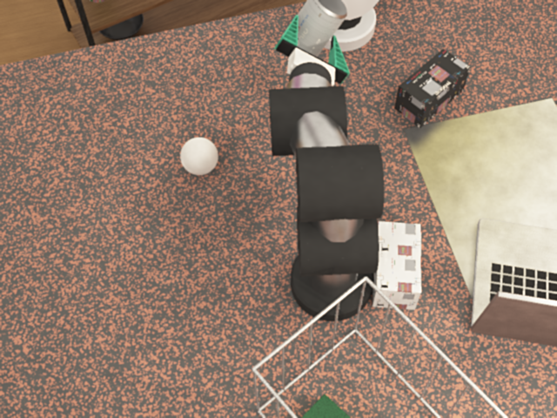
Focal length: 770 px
The can @ (318, 23) is how far from the camera (m)? Tell me briefly.
Answer:
About 1.36 metres.
The box @ (399, 265) is how far from the camera (m)? Tell me briefly.
Answer:
About 1.24 metres.
The ball @ (198, 156) is how far from the camera (m)? Tell me briefly.
Answer:
About 1.37 metres.
The spot at pixel (320, 5) is how far from the camera (m)? Tell me briefly.
Answer:
About 1.34 metres.
The spot at pixel (293, 336) is how far from the camera (m)? Tell me briefly.
Answer:
About 1.04 metres.
The spot at pixel (316, 417) is how far from the camera (m)? Tell me briefly.
Answer:
About 1.15 metres.
What distance is the spot at pixel (425, 69) from the camera at (m)? Answer in a sentence.
Answer:
The depth is 1.45 metres.
What distance is the spot at pixel (249, 293) from the camera at (m)? Tell me briefly.
Answer:
Roughly 1.30 metres from the viewpoint.
